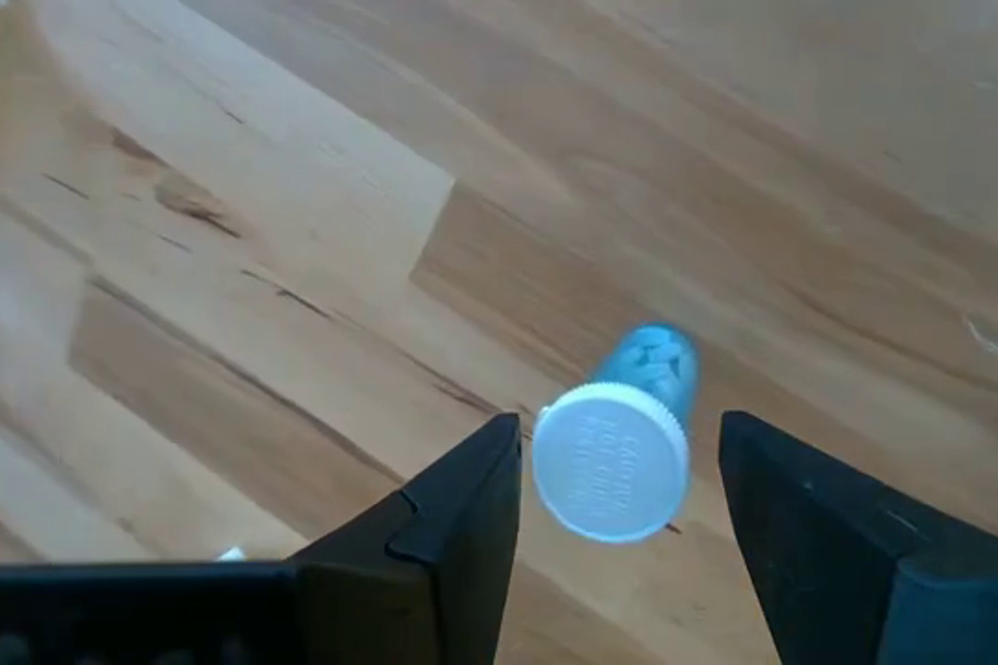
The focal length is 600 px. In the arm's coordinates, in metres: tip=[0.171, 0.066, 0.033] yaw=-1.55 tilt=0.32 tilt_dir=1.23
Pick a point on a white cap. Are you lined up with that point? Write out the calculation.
White cap: pixel (608, 436)
Where the gripper would land: (631, 433)
Gap right in the picture ≈ -0.001 m
Gap up in the picture ≈ 0.006 m
Picture right, in the arm's axes = (cos(yaw), sin(yaw)) = (cos(-1.55), sin(-1.55)) = (0.021, -1.000)
Picture up, in the arm's axes = (-sin(yaw), cos(yaw)) = (1.000, 0.021)
Move = gap right × picture right + gap up × picture up = -0.001 × (0.021, -1.000) + 0.006 × (1.000, 0.021) = (0.006, 0.001) m
Goal = tip + move = (0.171, 0.066) + (0.006, 0.001) = (0.177, 0.067) m
Distance to move = √(0.006² + 0.001²) = 0.006 m
Lined up (within 0.02 m)? 0.006 < 0.02, so yes
